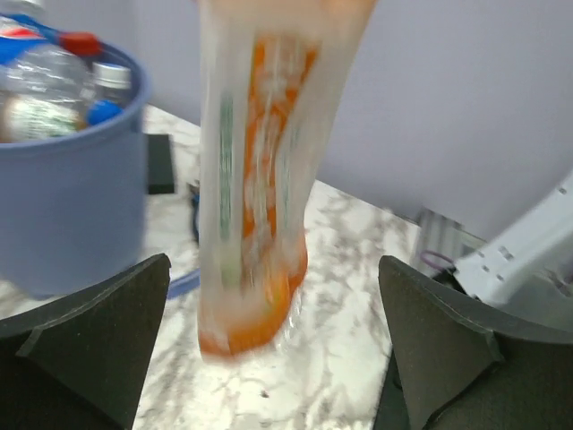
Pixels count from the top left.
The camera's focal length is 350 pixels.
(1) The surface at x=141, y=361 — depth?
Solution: Estimated at 12.0cm.
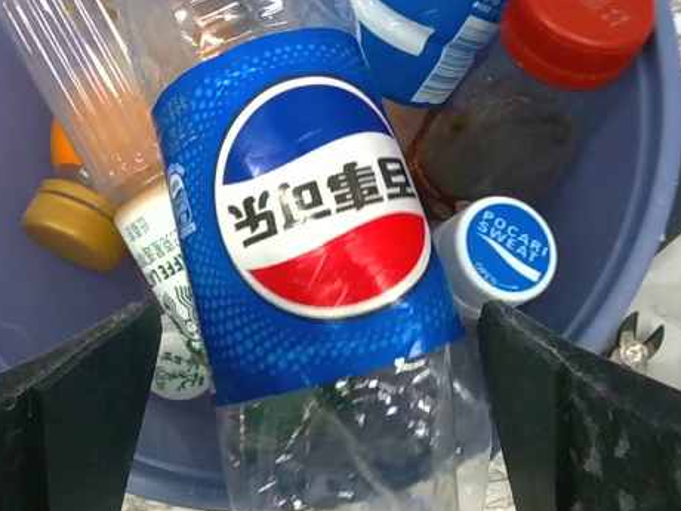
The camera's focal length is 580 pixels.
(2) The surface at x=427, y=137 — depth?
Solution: Estimated at 21.9cm.
